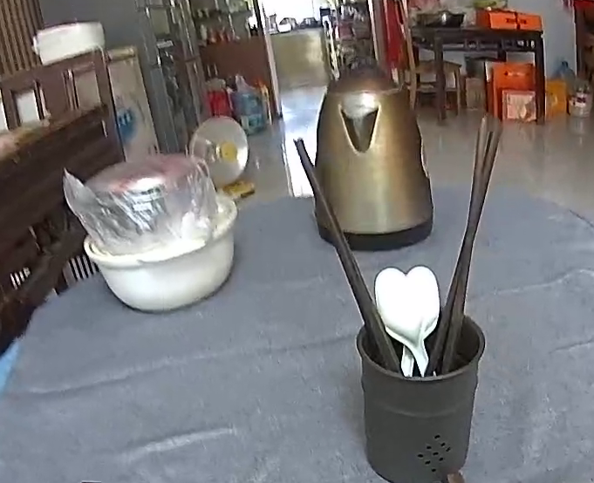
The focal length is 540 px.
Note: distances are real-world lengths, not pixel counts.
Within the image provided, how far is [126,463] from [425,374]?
0.782 ft

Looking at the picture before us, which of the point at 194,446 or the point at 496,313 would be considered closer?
the point at 194,446

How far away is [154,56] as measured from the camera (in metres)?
2.75

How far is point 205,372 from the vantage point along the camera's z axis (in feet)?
1.55

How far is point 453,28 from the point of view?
3.73 meters

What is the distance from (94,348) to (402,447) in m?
0.35

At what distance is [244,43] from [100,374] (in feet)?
14.14

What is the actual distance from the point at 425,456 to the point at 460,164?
271.6 centimetres

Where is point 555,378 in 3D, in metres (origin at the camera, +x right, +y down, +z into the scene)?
(0.224, 0.107, 0.410)

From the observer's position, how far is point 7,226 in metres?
0.64

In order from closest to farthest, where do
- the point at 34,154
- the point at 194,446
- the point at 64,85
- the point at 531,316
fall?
the point at 194,446
the point at 531,316
the point at 34,154
the point at 64,85

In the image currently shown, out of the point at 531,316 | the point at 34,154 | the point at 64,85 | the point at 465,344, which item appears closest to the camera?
the point at 465,344

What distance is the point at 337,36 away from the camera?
4544 millimetres

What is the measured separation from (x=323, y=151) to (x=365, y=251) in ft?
0.44

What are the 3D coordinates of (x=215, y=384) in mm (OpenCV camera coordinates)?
(-72, 125, 457)

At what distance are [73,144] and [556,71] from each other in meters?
4.57

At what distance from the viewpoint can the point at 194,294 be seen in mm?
591

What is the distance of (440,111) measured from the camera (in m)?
3.93

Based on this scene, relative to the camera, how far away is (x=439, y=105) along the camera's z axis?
394.8 centimetres

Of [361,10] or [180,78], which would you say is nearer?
[180,78]

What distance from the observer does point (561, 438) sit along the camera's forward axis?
1.149ft

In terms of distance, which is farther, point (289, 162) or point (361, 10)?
point (361, 10)

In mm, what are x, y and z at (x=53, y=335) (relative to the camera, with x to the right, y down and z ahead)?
(-280, 100, 565)
